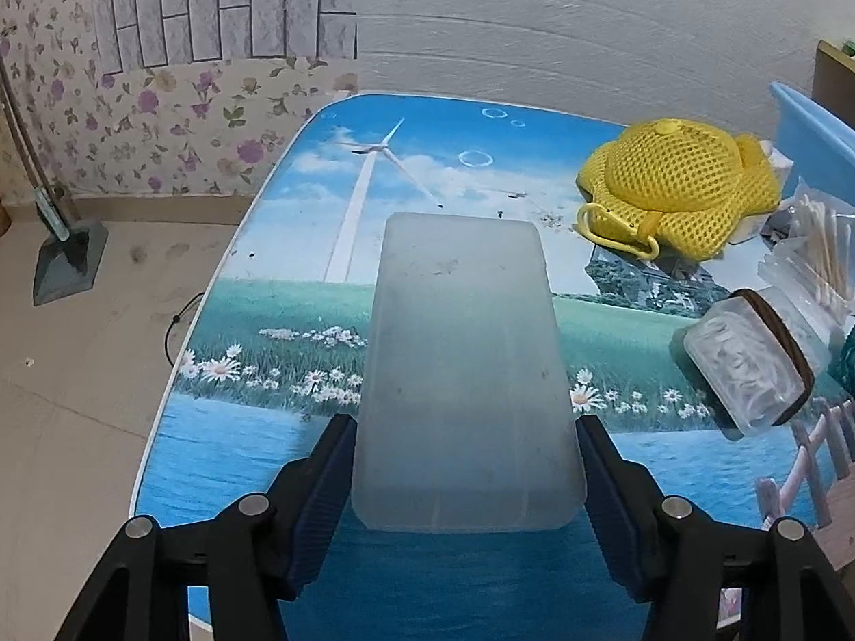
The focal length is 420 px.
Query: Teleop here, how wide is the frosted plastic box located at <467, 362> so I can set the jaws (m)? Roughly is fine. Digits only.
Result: 0.06
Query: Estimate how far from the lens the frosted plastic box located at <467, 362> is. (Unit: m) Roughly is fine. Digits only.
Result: 0.12
